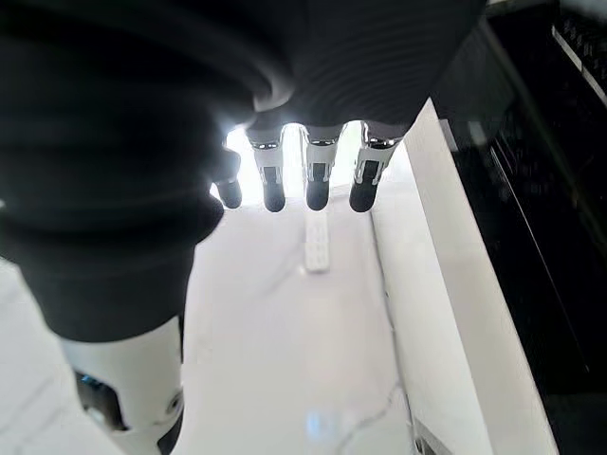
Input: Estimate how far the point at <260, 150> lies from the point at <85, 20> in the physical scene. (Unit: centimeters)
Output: roughly 11.3 cm
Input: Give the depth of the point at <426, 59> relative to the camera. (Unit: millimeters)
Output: 71 mm from the camera.
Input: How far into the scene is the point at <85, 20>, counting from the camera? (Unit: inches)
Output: Its depth is about 1.6 in.
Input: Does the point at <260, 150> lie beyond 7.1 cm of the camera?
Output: Yes
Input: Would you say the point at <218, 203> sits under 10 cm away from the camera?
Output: Yes
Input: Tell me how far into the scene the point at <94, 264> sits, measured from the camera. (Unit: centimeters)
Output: That's 5.3 cm.
